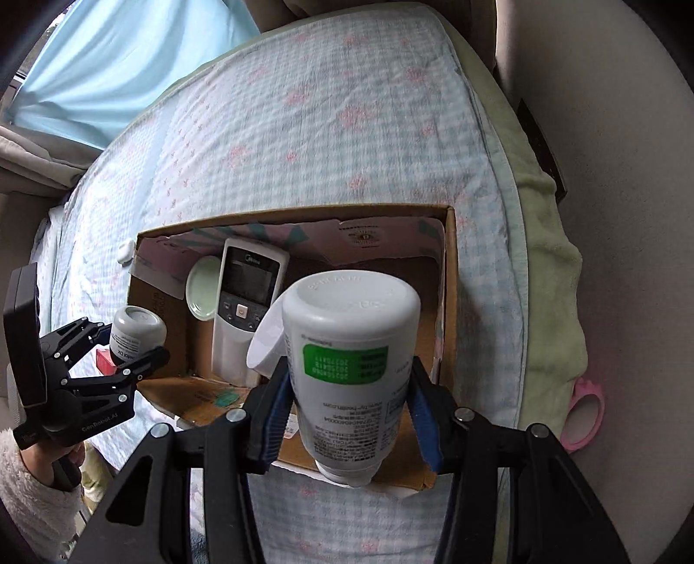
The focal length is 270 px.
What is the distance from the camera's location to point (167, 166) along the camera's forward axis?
37.5 centimetres

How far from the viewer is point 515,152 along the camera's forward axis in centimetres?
22.3

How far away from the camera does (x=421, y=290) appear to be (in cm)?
22.4

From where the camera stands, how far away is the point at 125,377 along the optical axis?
0.468ft

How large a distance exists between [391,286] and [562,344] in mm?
226

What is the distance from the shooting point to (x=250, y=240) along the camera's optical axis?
0.208 meters

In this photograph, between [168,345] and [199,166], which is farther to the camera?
[199,166]

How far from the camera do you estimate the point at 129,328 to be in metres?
0.165

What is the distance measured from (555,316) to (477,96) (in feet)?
0.871

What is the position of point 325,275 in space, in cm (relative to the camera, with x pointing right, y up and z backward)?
(-0.9, 0.9, -10.7)

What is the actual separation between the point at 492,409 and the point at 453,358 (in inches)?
4.91

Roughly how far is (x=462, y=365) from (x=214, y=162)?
1.370 ft

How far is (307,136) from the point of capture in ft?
0.933

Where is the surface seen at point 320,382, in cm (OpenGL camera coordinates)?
(-0.8, -2.7, -8.2)

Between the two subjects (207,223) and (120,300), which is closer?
(207,223)

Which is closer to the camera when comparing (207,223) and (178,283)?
(207,223)

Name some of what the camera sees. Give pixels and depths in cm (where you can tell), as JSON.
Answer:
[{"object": "pink mirror", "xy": [584, 417]}, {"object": "white pill bottle", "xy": [351, 369], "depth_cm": 7.7}, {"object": "wall", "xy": [629, 217]}]

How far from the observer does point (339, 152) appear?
0.269 metres
